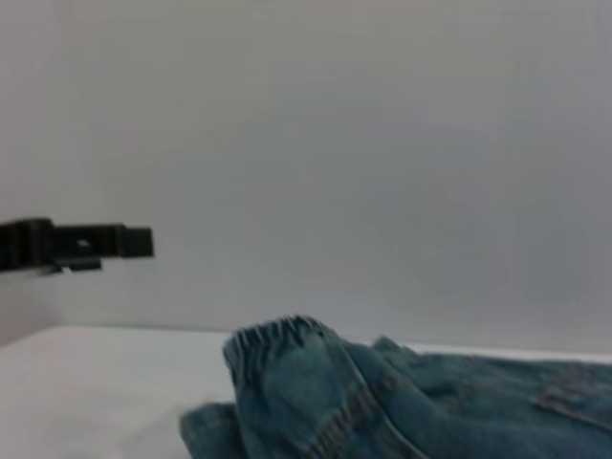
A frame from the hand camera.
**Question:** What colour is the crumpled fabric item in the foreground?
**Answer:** Faded blue

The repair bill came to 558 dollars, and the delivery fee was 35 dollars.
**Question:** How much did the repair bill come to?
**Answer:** The repair bill came to 558 dollars.

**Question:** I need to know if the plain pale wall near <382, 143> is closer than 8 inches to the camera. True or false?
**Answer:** False

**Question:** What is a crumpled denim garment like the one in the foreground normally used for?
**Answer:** It is normally worn as clothing.

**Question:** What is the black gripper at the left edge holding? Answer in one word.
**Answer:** Nothing

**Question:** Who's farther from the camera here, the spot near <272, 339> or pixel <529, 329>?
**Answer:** pixel <529, 329>

